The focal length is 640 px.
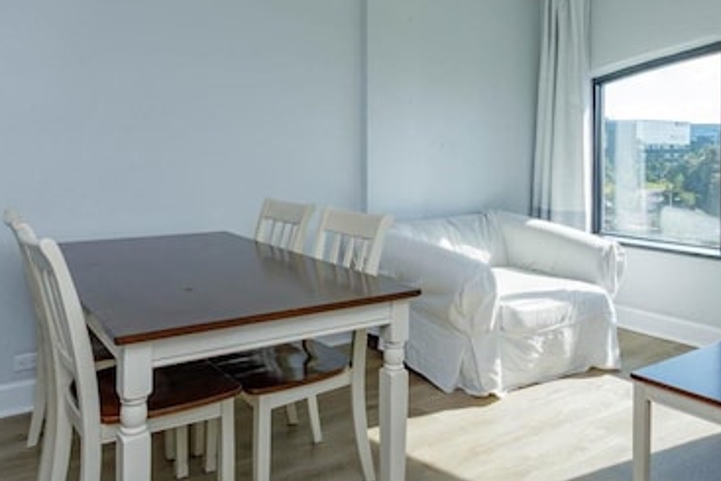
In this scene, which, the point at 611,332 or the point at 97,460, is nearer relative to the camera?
the point at 97,460

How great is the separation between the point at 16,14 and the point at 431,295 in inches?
92.0

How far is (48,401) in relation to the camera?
2.30m

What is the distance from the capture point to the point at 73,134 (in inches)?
113

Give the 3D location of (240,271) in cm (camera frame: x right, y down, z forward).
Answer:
(-42, 11, 220)

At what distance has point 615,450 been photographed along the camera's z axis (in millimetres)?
2643

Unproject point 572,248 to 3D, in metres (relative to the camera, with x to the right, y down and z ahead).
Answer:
(1.25, 0.04, 3.83)

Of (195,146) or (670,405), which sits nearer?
(670,405)

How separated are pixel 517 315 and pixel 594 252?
0.82 m

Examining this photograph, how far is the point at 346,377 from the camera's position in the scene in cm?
220

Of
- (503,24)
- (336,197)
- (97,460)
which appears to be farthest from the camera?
(503,24)

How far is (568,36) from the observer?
14.5ft

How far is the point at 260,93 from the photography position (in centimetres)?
341

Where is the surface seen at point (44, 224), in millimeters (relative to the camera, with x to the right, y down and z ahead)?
(-1445, -74, 2841)

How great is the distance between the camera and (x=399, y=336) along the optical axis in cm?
195

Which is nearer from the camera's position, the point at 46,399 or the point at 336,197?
the point at 46,399

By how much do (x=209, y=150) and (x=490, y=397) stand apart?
1.88 metres

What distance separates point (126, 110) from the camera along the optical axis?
9.84ft

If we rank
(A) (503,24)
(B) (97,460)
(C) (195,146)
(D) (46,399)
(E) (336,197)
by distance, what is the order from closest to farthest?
1. (B) (97,460)
2. (D) (46,399)
3. (C) (195,146)
4. (E) (336,197)
5. (A) (503,24)

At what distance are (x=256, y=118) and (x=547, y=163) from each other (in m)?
2.28

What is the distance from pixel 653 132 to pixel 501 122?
0.99m

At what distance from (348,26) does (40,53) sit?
173 cm

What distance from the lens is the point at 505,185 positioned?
4675 millimetres
